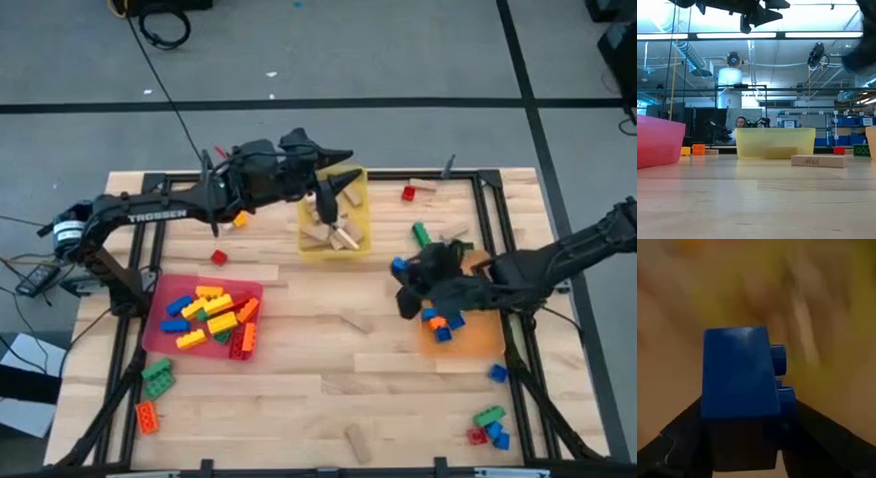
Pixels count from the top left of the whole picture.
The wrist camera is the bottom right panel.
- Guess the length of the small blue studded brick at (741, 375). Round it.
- Approx. 4 centimeters
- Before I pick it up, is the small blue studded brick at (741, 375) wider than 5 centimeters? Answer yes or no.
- No
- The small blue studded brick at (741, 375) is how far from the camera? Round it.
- Approx. 9 centimeters
